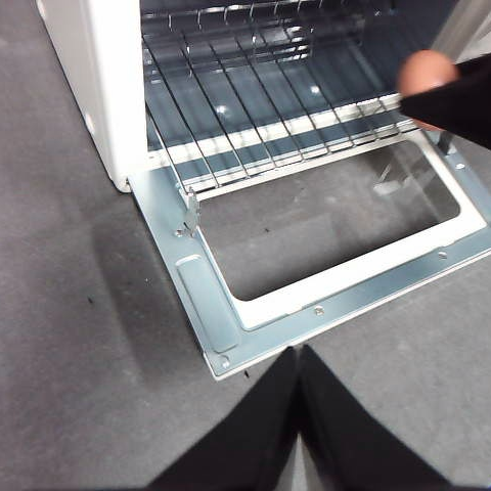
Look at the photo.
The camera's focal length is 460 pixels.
teleop here, will the egg fit between the pads at 2.3 inches open? Answer yes or no.
Answer:
yes
